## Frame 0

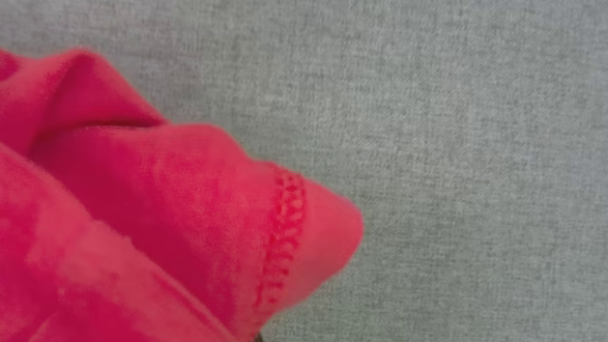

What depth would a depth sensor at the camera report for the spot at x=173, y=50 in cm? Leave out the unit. 14.9
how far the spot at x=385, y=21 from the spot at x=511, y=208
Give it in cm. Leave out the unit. 6.7
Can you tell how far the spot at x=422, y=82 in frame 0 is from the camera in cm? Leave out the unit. 16.6
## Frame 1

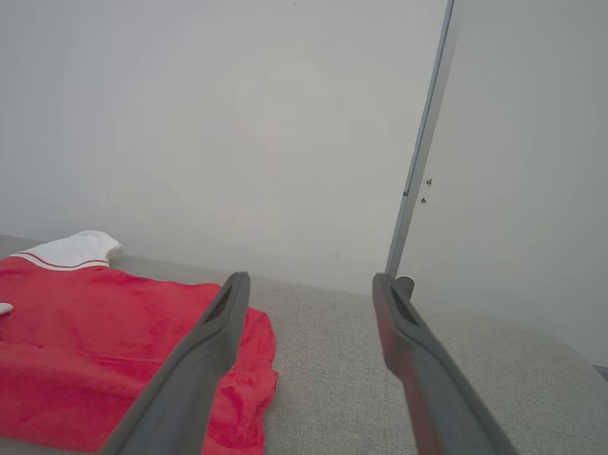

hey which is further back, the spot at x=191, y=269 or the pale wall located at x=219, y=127 pale wall located at x=219, y=127
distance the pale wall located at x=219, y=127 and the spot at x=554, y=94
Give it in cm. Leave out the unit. 58.8
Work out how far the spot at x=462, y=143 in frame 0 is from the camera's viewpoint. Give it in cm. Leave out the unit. 16.5
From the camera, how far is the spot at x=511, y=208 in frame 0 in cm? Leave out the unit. 16.6
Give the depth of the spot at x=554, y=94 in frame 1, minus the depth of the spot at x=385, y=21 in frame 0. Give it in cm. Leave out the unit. 37.3
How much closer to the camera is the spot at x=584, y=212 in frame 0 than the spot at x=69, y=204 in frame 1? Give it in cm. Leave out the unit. 50.0
